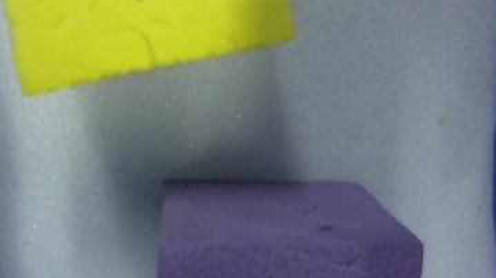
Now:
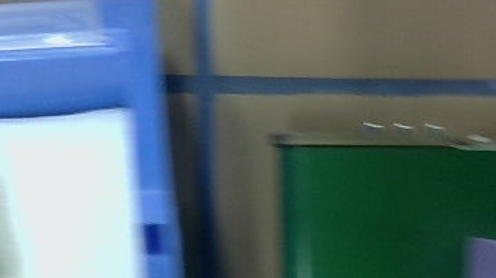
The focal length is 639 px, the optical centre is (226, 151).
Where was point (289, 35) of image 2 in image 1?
out of view
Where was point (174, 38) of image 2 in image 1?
out of view
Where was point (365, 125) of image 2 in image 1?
out of view
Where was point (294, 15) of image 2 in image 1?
out of view
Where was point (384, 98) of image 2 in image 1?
out of view
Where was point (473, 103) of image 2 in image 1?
out of view
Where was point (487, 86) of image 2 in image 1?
out of view
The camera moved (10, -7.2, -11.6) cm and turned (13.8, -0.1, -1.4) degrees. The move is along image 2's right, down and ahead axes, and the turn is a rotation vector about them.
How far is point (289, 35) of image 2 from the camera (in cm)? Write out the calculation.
Same point in image 1: out of view, so can't triangulate
Depth ≈ 34.3 cm
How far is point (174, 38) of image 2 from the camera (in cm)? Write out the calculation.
Same point in image 1: out of view, so can't triangulate
Depth ≈ 33.5 cm
